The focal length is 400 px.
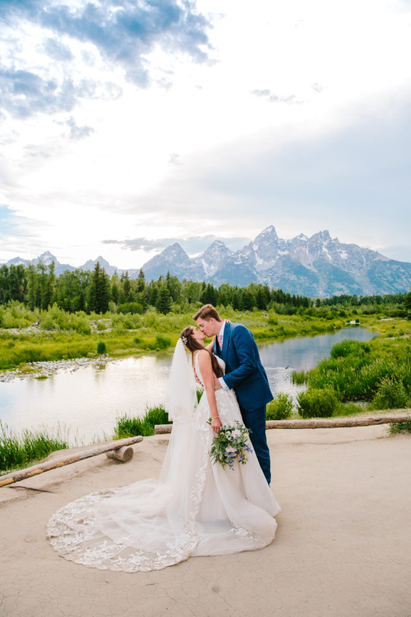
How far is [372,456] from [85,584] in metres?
4.48

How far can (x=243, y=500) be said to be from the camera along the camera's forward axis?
12.2ft

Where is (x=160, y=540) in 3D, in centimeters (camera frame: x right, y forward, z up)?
(-39, 347, -203)

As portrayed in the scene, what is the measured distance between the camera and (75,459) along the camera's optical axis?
5.87 meters

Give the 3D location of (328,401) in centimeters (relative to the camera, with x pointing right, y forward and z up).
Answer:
(316, 1014, -238)

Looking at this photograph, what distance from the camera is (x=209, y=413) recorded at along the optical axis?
3904 millimetres

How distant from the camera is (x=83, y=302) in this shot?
59438 millimetres

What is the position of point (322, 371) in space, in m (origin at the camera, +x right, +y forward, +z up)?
(4.73, 16.05, -2.55)

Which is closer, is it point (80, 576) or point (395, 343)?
point (80, 576)

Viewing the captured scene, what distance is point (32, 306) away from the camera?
6581cm

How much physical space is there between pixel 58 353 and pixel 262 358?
13112 mm

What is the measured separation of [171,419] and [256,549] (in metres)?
1.44

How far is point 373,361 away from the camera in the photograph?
14805 mm

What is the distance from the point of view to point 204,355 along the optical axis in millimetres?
3828

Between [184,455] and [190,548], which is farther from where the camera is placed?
[184,455]

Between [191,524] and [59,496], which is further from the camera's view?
[59,496]

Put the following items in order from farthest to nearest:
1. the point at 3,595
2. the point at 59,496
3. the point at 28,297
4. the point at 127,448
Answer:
the point at 28,297
the point at 127,448
the point at 59,496
the point at 3,595

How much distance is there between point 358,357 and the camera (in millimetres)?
18000

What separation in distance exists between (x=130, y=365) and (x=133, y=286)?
4743 cm

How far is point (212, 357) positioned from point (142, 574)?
6.09ft

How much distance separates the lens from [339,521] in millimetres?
3877

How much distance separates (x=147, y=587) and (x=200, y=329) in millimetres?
2167

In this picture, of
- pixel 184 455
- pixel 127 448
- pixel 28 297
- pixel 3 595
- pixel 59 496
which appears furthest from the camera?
pixel 28 297
